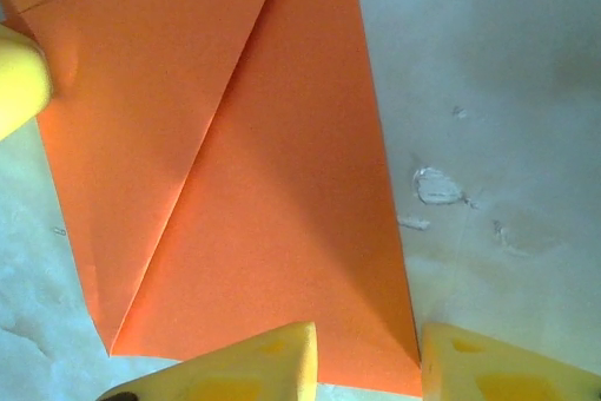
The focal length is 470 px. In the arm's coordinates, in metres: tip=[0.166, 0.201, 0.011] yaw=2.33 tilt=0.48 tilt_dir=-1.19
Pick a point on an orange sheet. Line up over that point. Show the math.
Orange sheet: at (212, 130)
Spot straight below the gripper: (377, 333)
Offset right in the picture ≈ -0.039 m
Offset up in the picture ≈ 0.040 m
Picture right, in the arm's axes = (cos(yaw), sin(yaw)) = (cos(2.33), sin(2.33)) = (-0.688, 0.725)
Picture up, in the arm's axes = (-sin(yaw), cos(yaw)) = (-0.725, -0.688)
Move = offset right × picture right + offset up × picture up = -0.039 × (-0.688, 0.725) + 0.040 × (-0.725, -0.688) = (-0.002, -0.056) m
Target = tip + move = (0.166, 0.201) + (-0.002, -0.056) = (0.164, 0.145) m
Distance to move = √((-0.002)² + (-0.056)²) = 0.056 m
Lined up to begin with (within 0.02 m)? 0.056 ≥ 0.02, so no
